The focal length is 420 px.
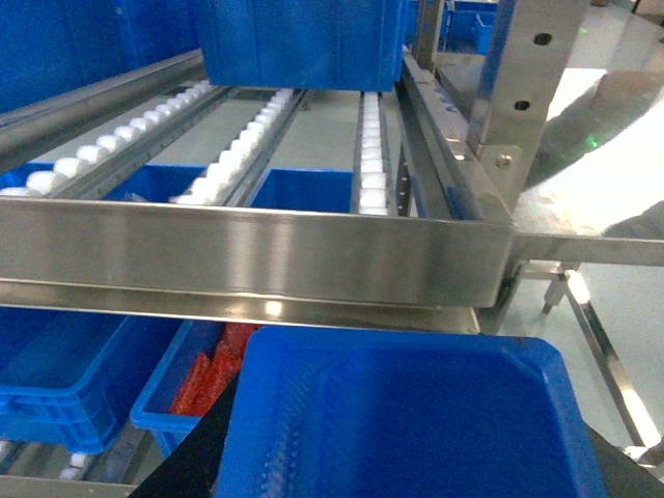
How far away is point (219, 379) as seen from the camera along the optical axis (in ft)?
2.314

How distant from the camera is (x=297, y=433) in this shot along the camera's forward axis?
6.7 centimetres

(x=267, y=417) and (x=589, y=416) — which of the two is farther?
(x=589, y=416)

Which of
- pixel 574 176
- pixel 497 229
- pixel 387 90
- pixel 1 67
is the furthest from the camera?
pixel 387 90

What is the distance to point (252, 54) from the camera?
0.663 metres

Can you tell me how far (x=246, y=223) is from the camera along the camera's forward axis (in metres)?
0.269

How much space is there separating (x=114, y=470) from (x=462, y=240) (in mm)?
686

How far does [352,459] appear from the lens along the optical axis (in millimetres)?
65

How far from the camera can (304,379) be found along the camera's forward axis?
0.071 metres

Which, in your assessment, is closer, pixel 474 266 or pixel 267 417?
pixel 267 417

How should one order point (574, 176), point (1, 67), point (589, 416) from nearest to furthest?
point (1, 67)
point (574, 176)
point (589, 416)

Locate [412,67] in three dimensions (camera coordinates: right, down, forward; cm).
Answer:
(12.4, -34.0, 74.0)

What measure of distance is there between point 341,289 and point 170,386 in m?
0.484

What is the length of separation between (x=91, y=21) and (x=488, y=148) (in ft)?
1.966

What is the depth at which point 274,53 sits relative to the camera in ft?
2.160

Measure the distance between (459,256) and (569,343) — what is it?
4.102 feet

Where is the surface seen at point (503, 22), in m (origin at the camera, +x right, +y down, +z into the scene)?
(0.119, -0.175, 0.307)

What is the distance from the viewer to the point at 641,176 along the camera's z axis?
0.580 metres

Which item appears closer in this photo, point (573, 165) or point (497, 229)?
point (497, 229)

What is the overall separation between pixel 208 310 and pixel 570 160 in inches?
22.08

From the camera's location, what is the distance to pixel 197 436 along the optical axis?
0.235 ft

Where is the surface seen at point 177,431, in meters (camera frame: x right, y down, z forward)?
(-0.224, 0.235, 0.569)

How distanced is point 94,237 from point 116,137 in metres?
0.225
